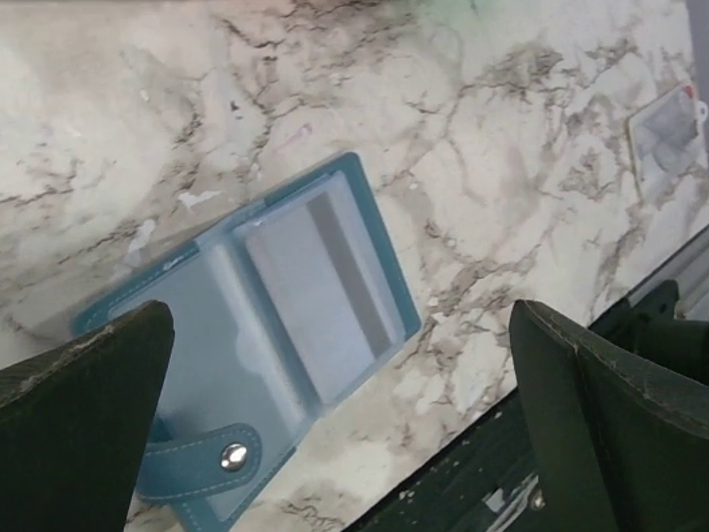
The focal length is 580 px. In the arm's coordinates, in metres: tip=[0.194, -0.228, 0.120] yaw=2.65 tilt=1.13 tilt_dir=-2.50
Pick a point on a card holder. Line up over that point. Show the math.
Card holder: at (284, 292)
Spot straight below the gripper: (184, 306)
Gap right in the image ≈ 0.048 m
Gap up in the image ≈ 0.005 m
Image right, in the arm's axes = (cos(yaw), sin(yaw)) = (cos(2.65), sin(2.65)) = (-0.882, 0.472)
Image up, in the arm's axes = (-sin(yaw), cos(yaw)) = (-0.472, -0.882)
Move = gap right × image right + gap up × image up = 0.048 × (-0.882, 0.472) + 0.005 × (-0.472, -0.882) = (-0.045, 0.018) m
New position = tip + move = (0.194, -0.228) + (-0.045, 0.018) = (0.149, -0.210) m
Distance to move = √((-0.045)² + 0.018²) = 0.048 m
Lined up to begin with (within 0.02 m)? 0.048 ≥ 0.02, so no
